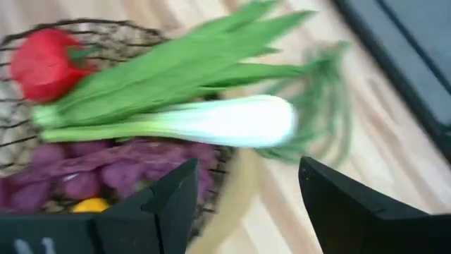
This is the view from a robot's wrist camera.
Determine whether the red pepper is within 62 cm of the end-effector fingertips. yes
